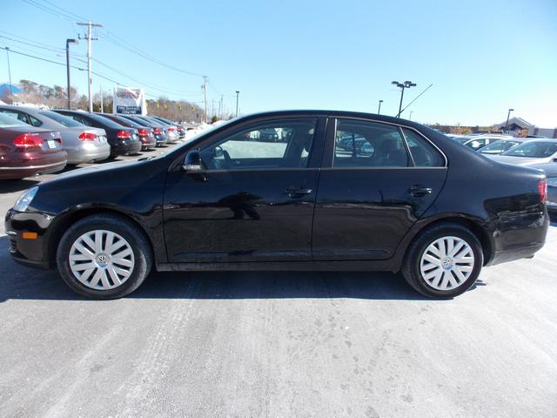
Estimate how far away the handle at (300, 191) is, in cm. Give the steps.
Edges: (285, 192), (312, 192)
Real size ≈ 19.5 cm
Size in pixels = 312 − 285 = 27 px
Focal length ≈ 370 px
Depth = focal length × real size ÷ size in pixels = 370 × 19.5 ÷ 27 = 267.2 cm
